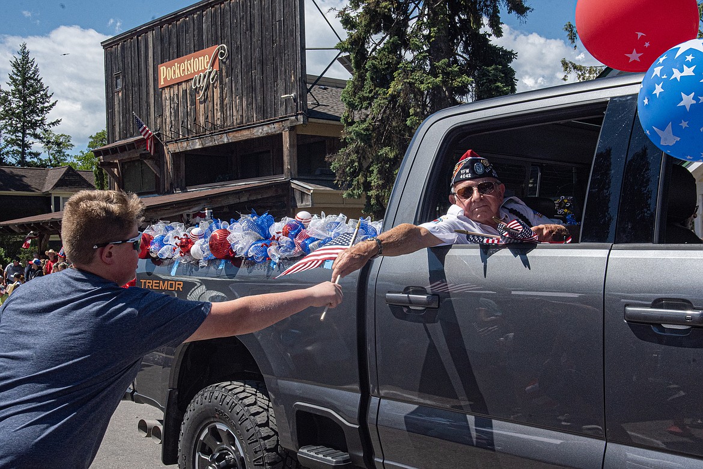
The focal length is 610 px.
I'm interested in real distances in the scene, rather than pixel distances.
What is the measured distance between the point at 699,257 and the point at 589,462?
2.31 ft

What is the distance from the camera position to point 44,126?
2788 inches

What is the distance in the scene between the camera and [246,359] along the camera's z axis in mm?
3414

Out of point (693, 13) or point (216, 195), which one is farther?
point (216, 195)

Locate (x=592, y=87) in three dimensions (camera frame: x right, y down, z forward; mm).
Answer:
(902, -551, 2291)

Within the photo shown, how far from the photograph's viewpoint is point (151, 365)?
3754 mm

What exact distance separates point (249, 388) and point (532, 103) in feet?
6.36

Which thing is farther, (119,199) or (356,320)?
(356,320)

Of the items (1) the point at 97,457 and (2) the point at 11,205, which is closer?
(1) the point at 97,457

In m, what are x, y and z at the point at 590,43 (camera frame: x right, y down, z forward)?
(1.16, -0.92, 2.96)

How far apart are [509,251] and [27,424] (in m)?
1.66

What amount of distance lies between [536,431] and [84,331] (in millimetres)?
1480

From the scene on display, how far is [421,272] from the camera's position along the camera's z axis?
2.45 meters

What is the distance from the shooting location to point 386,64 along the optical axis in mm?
15320

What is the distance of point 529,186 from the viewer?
3.83 m

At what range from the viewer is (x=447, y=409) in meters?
2.30

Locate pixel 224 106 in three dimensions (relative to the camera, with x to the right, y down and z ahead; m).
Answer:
(-4.42, -4.44, 21.28)

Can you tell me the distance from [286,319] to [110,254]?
1.10 metres

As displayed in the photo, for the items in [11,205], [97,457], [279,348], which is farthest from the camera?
[11,205]

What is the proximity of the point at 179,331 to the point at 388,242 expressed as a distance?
2.84 ft

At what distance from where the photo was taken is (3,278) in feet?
69.9

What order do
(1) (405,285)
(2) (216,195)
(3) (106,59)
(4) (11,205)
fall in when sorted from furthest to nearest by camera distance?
1. (4) (11,205)
2. (3) (106,59)
3. (2) (216,195)
4. (1) (405,285)

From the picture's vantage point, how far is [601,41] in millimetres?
2863
